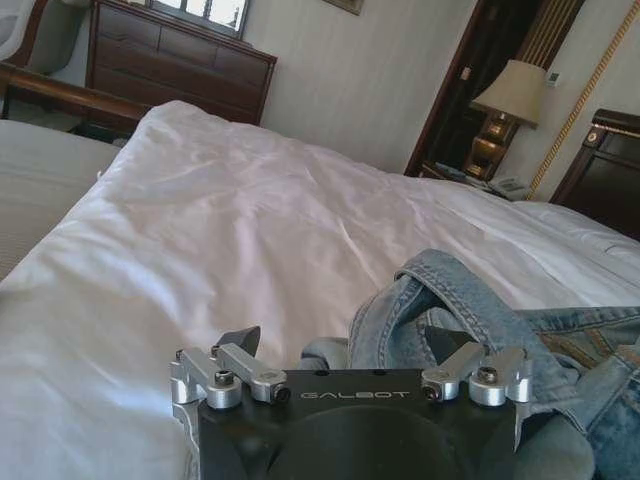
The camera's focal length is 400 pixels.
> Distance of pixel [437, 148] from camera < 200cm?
no
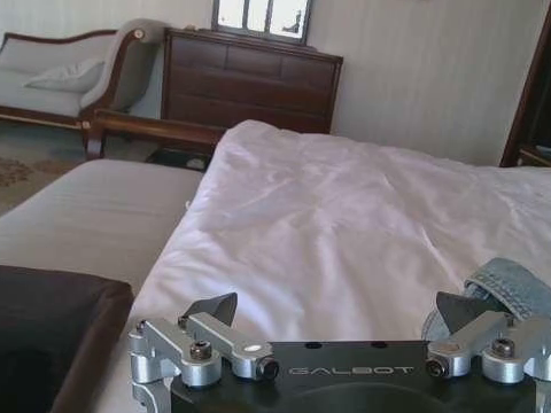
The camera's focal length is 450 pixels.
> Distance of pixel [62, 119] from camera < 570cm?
yes
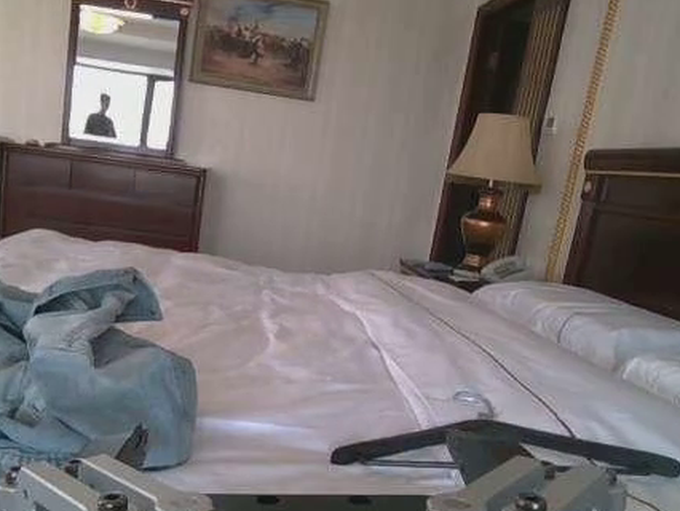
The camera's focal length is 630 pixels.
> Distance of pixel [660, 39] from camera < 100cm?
no
